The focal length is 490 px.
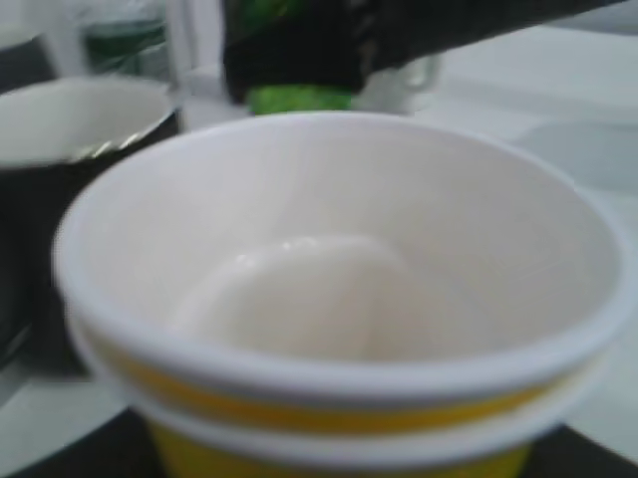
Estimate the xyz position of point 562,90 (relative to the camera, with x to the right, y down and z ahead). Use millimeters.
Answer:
(218, -119, 442)

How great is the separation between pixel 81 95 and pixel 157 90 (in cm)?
3.6

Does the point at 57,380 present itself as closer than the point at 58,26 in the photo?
Yes

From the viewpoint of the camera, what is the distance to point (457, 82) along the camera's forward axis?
47.0 centimetres

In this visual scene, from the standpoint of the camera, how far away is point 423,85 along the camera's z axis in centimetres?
40.7

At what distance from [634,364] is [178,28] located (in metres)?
0.482

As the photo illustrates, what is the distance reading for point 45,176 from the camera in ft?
0.481

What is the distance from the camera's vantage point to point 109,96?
0.210m

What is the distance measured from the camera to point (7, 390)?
0.591ft

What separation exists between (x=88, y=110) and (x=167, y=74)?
156 millimetres

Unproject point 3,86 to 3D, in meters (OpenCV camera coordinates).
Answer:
(-0.176, -0.076, 0.276)

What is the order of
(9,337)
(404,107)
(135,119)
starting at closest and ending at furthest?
(9,337), (135,119), (404,107)

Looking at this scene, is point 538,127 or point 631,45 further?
point 631,45

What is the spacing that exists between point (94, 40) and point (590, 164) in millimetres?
340

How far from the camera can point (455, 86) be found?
1.511 ft

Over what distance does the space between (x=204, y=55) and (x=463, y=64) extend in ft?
0.905

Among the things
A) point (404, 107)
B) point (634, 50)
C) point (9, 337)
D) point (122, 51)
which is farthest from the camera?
point (634, 50)

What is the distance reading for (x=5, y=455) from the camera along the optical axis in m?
0.159

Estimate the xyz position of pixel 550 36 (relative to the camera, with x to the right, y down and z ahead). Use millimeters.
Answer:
(275, -222, 588)

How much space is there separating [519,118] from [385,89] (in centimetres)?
11.1

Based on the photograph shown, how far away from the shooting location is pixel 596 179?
31.2cm

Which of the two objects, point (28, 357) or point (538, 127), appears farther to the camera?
point (538, 127)

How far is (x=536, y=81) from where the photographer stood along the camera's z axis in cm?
46.3
